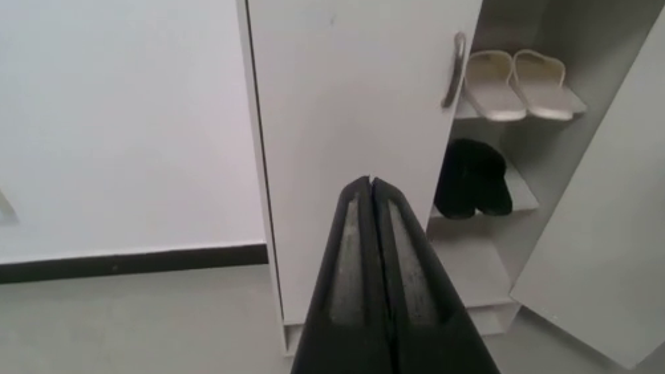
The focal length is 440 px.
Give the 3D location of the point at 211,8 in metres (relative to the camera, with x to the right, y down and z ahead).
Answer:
(-0.204, -0.301, 0.757)

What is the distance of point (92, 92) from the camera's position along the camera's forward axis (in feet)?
2.723

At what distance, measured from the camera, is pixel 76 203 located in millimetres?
998

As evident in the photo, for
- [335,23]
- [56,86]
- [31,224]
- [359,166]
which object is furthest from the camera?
[31,224]

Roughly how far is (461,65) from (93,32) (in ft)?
2.028

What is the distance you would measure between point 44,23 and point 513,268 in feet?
3.402

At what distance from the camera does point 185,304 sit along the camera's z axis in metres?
1.109

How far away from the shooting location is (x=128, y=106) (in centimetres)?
85.8

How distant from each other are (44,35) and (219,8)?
0.300m

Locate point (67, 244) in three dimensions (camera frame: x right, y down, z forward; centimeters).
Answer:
(-65.7, 14.4, 107.5)

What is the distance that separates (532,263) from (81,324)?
106.3 centimetres

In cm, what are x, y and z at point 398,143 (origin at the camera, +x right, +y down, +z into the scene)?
(9.4, -6.0, 62.3)

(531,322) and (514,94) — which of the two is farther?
(531,322)

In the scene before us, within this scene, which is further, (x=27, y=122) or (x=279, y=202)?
(x=27, y=122)

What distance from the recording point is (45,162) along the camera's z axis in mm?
916

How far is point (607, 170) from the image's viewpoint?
0.702 metres

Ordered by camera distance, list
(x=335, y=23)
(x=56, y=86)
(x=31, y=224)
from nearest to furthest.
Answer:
(x=335, y=23) < (x=56, y=86) < (x=31, y=224)

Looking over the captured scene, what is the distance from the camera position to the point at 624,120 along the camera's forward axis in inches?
25.56

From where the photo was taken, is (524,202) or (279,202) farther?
(524,202)

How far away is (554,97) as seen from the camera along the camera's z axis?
0.714 m

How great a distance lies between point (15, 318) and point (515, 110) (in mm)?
1223

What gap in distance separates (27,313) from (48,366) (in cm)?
17.0

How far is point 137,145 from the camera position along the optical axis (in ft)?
3.006
